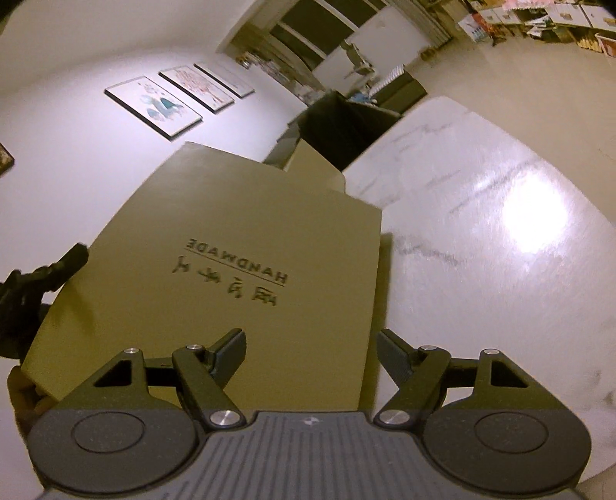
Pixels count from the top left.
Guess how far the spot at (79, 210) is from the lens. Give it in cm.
98.9 cm
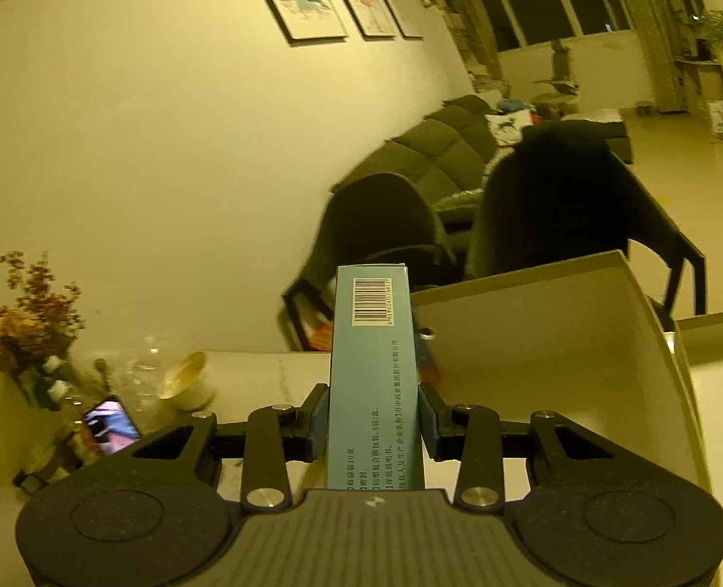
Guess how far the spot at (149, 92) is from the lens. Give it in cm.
76.7 cm
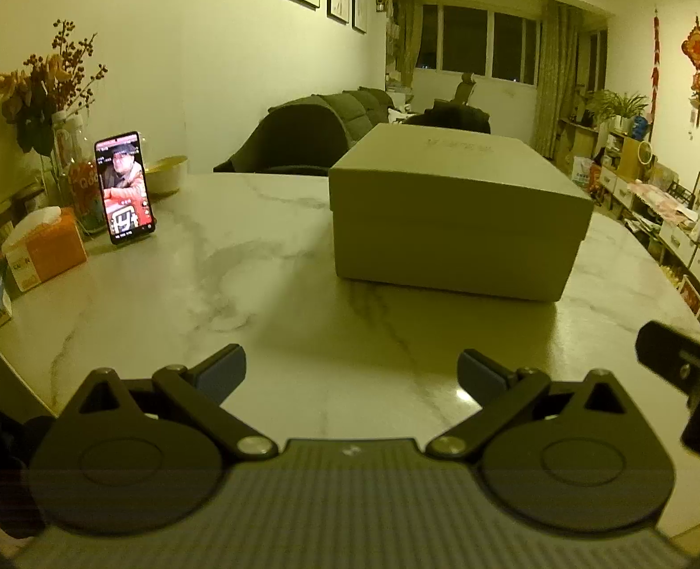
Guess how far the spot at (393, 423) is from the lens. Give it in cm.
20.1 cm
